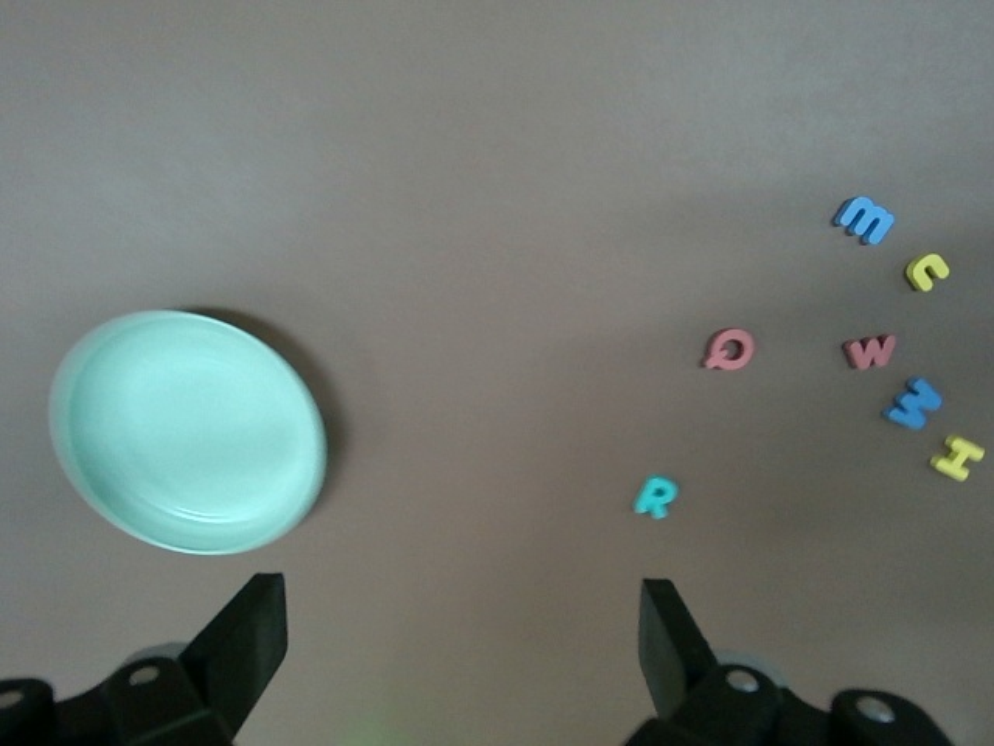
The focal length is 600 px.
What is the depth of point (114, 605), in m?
0.527
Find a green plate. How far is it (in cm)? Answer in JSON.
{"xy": [188, 434], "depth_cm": 47.7}
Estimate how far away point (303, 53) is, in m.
0.401
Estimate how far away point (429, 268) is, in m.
0.446
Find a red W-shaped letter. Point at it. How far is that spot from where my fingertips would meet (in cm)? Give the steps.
Where the fingertips would meet: at (464, 607), depth ≈ 16.4 cm
Red W-shaped letter: at (875, 350), depth ≈ 47.0 cm
Ahead = object depth - fingertip depth = 47.0 - 16.4 = 30.6 cm
Right of the fingertips ≈ 30.4 cm
Down from the fingertips ≈ -8.5 cm
Distance = sqrt(ahead^2 + right^2 + down^2) = sqrt(30.6^2 + 30.4^2 + (-8.5)^2) = 44.0 cm
